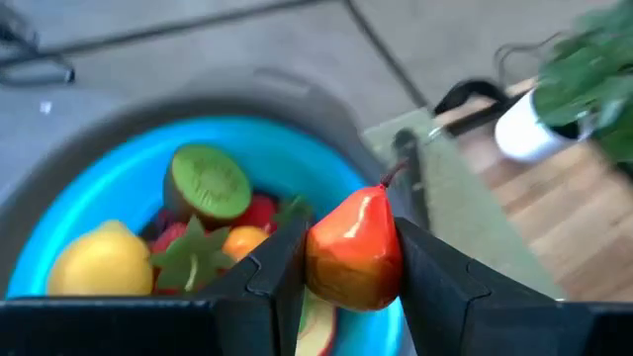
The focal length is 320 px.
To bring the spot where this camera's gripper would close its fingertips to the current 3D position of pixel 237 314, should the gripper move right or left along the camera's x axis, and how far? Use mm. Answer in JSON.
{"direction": "left", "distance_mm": 21}

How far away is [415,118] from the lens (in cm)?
30.6

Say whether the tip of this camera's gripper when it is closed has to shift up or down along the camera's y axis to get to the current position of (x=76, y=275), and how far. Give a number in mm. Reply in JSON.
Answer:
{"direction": "down", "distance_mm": 21}

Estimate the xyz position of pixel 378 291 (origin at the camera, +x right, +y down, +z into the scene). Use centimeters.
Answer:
(1.6, 2.9, 8.5)

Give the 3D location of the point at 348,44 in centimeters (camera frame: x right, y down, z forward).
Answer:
(17.2, -77.5, 182.2)

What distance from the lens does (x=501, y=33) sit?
6.961 feet

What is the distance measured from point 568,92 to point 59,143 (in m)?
0.456

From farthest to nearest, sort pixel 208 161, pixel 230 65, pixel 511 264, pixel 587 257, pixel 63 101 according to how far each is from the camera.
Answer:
1. pixel 230 65
2. pixel 63 101
3. pixel 587 257
4. pixel 511 264
5. pixel 208 161

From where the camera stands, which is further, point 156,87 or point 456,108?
point 156,87

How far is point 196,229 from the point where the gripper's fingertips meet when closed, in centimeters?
8.9

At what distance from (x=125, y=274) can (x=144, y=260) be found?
1.1cm

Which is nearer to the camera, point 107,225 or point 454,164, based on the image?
point 107,225

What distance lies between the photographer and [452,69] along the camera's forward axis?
6.206 ft

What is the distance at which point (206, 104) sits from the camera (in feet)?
0.582

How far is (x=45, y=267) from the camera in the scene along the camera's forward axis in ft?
0.479

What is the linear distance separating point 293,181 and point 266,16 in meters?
1.859

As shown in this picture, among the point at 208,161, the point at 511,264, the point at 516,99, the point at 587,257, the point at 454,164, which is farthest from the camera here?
the point at 516,99

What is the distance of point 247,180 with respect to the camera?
0.197 meters

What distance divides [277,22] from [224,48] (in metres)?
0.371

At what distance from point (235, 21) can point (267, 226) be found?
6.001ft

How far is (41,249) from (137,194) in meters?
0.051

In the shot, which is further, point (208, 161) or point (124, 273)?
point (208, 161)

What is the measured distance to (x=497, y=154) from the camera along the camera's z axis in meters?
0.505

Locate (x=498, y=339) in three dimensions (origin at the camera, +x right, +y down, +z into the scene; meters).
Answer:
(0.029, 0.026, 0.051)

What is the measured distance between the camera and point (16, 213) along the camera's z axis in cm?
13.5

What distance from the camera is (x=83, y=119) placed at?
1.303 m

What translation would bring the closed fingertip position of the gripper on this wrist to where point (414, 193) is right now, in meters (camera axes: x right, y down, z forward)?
(0.068, -0.009, 0.151)
